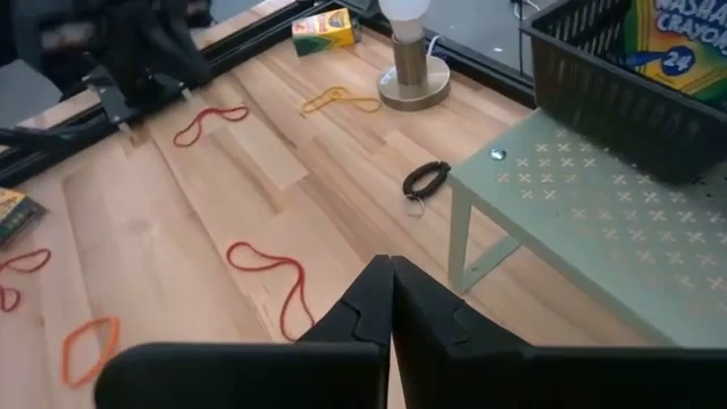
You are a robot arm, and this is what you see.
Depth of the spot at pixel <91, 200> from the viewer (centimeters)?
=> The depth is 48.5cm.
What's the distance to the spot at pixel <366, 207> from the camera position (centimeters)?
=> Depth: 39.6cm.
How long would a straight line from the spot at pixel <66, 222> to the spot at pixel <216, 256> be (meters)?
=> Roughly 0.238m in a straight line.
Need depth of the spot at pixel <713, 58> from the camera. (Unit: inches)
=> Around 7.4in.
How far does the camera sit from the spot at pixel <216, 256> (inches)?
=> 15.5in.
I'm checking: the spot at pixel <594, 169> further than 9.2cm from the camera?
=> yes
